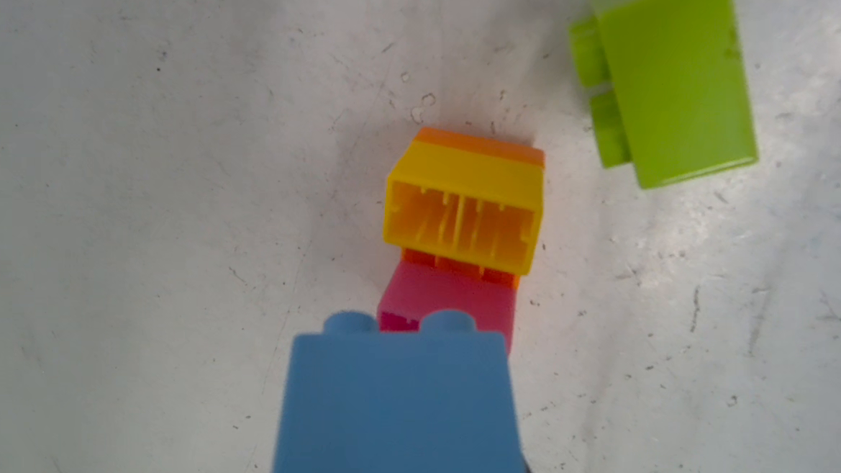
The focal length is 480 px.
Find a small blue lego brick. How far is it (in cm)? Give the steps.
Position in the image: (426, 439)
Endpoints: (277, 445), (518, 440)
Size in pixels = √((518 − 277)² + (445 − 440)²) = 241 px
Actual size ≈ 2.9 cm
Depth = focal length × actual size ÷ size in pixels = 480 × 2.9 ÷ 241 = 5.8 cm
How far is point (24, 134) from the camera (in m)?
0.16
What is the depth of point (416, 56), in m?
0.12
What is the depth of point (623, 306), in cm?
13.0
